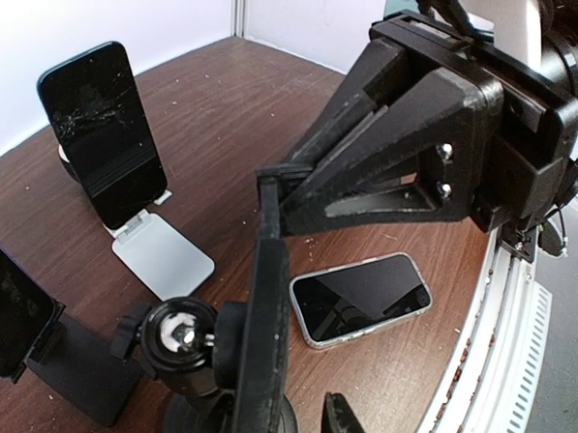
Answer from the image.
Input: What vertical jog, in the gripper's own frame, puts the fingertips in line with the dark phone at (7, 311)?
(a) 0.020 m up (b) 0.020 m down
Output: (b)
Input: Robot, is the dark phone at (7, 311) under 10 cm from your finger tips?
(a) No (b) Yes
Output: (a)
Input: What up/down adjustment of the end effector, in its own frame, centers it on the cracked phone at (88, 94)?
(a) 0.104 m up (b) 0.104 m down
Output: (a)
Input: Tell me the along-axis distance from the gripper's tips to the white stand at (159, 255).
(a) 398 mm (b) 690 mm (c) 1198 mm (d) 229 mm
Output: (d)
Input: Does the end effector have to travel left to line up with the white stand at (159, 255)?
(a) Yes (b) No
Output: (a)
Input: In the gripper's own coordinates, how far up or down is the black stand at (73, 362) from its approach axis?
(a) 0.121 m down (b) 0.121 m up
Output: (a)
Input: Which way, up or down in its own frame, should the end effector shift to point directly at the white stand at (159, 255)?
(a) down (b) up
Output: (a)
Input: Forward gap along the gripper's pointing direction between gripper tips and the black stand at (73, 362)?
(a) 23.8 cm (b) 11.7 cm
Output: (b)
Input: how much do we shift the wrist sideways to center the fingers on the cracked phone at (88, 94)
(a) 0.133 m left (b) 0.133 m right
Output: (a)
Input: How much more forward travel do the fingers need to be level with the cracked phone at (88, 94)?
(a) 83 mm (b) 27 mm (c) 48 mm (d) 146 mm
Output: (d)
